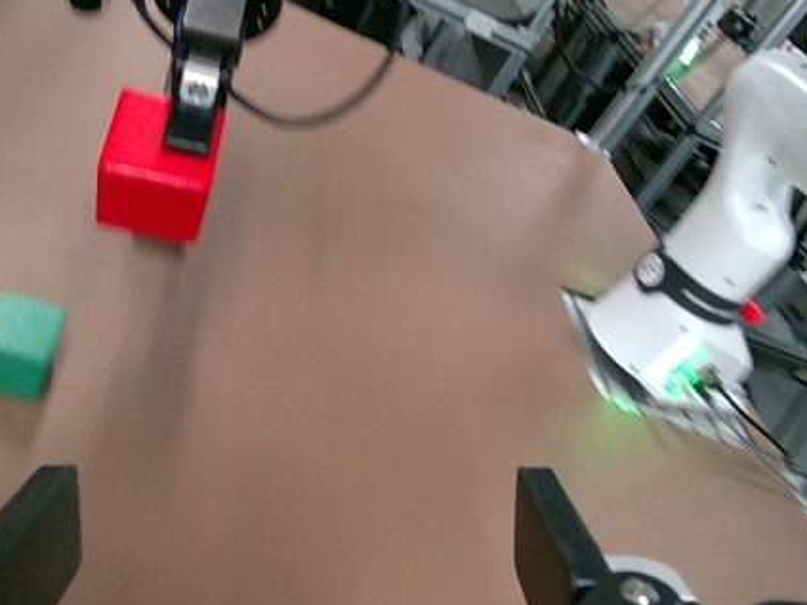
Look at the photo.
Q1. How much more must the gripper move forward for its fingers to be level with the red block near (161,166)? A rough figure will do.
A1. Something like 9 in.

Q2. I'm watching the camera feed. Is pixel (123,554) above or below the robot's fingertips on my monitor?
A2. Pixel (123,554) appears below the robot's fingertips in the shot.

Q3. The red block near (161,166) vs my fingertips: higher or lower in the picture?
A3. The red block near (161,166) is higher in the picture.

